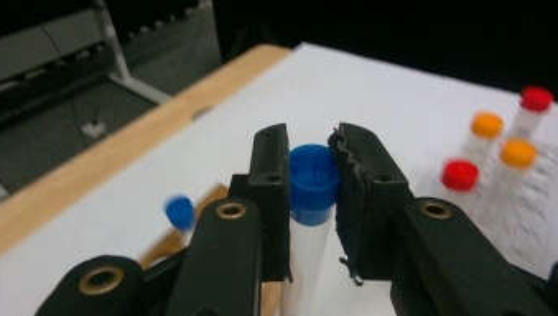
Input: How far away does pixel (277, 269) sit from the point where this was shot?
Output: Close to 8.2 cm.
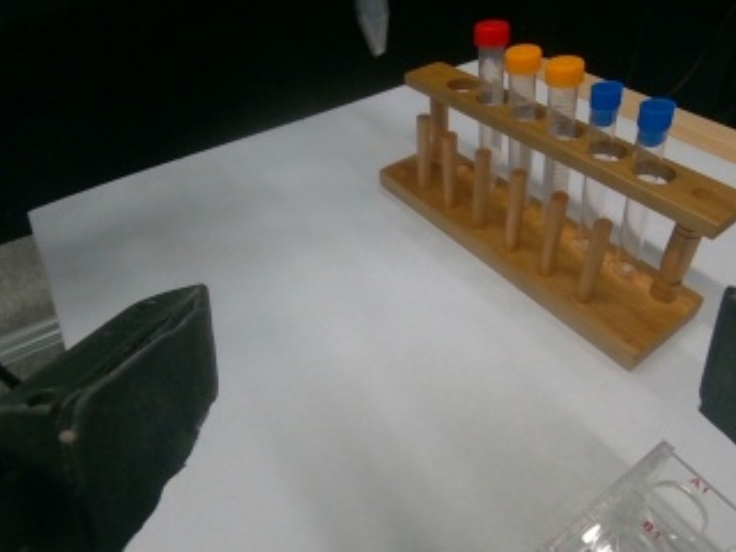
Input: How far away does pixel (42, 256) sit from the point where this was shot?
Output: Close to 38.8 cm.
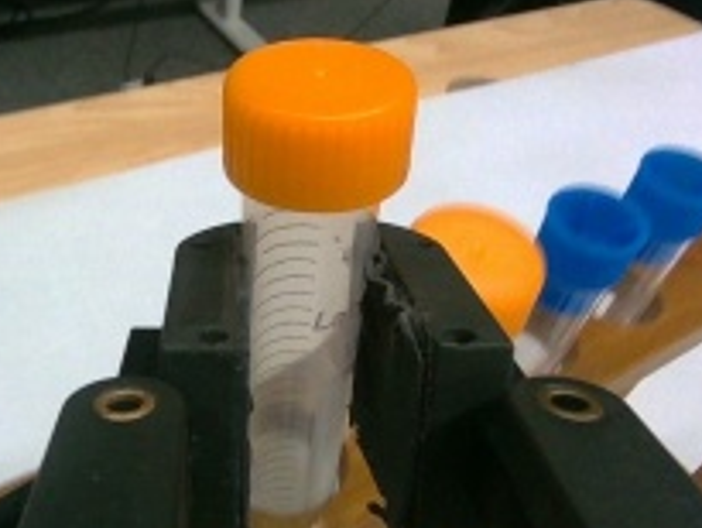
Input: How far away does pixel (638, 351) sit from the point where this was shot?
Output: Close to 16.4 cm.
